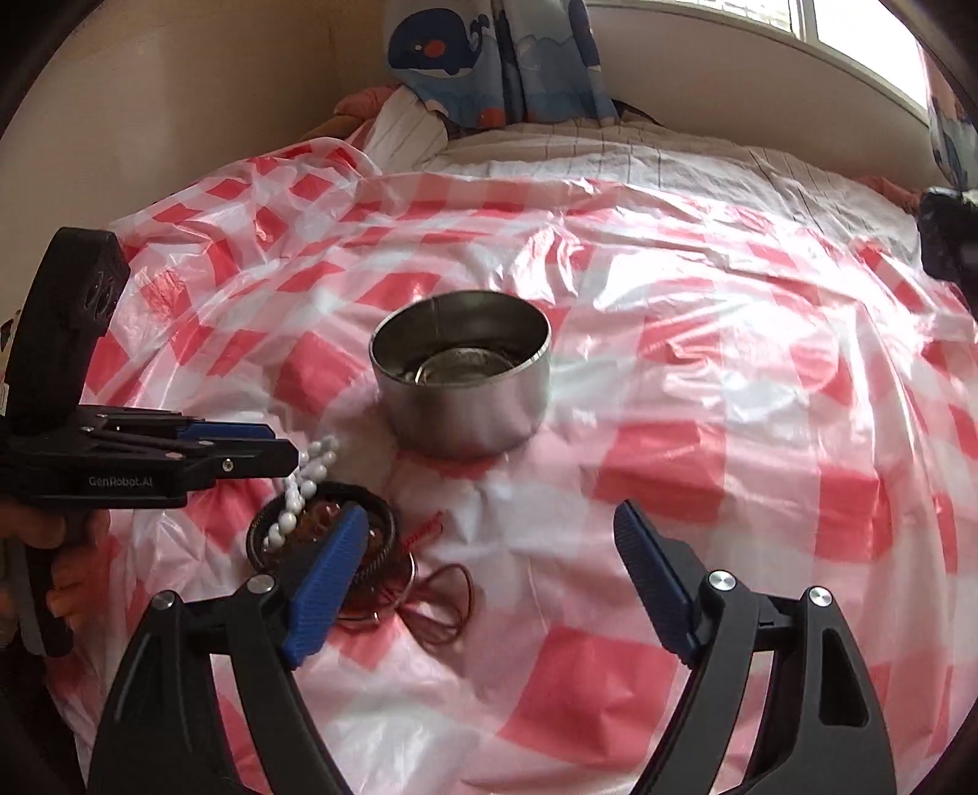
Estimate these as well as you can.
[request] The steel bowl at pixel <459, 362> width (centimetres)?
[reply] 8.4 centimetres
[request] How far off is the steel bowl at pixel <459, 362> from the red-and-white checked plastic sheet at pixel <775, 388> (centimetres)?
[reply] 19.6 centimetres
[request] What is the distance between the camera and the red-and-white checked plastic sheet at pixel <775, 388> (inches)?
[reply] 6.9 inches
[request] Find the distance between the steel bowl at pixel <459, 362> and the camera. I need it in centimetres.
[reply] 22.9 centimetres
